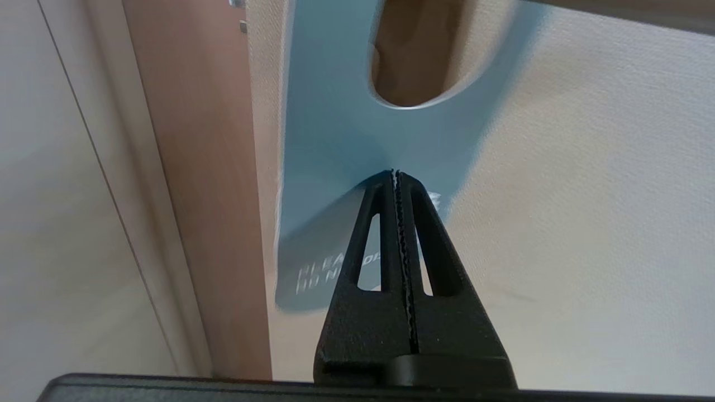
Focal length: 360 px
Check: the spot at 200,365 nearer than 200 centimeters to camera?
yes
